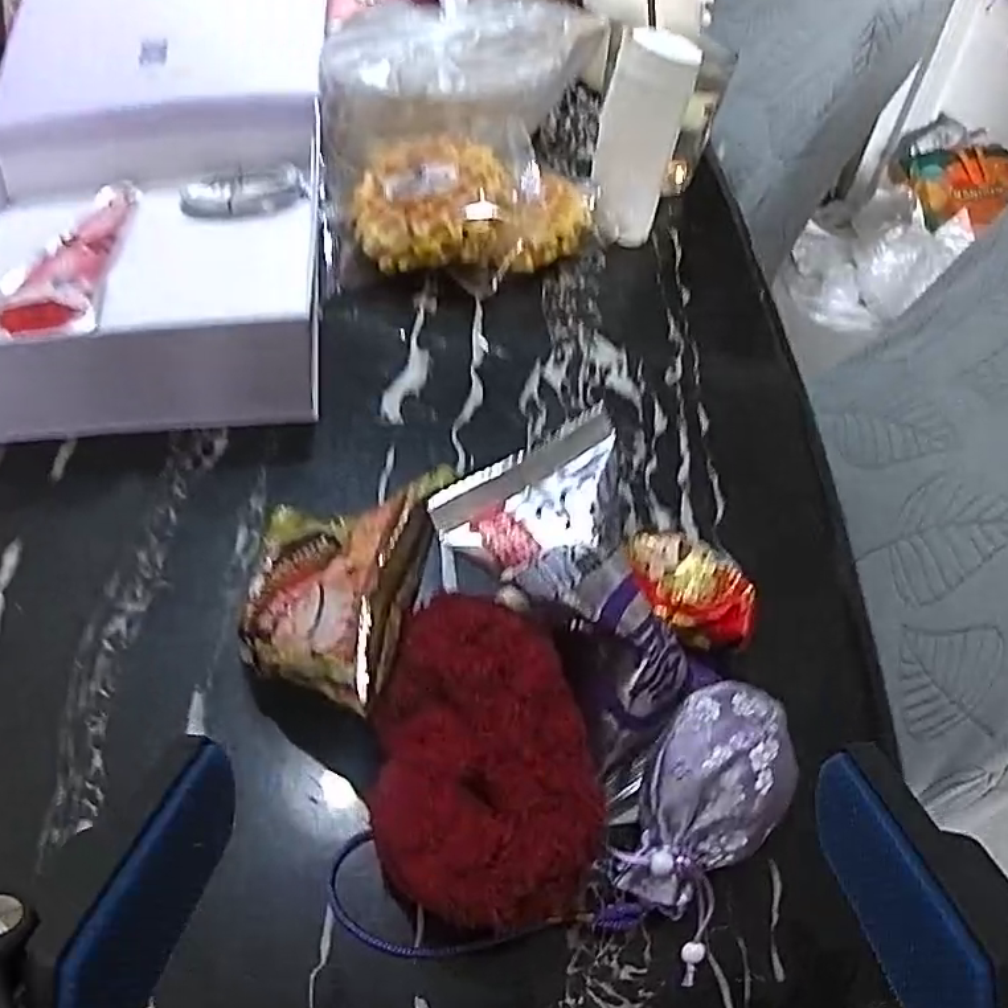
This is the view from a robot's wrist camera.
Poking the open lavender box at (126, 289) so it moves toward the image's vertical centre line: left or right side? left
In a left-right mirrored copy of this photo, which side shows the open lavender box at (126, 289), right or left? right
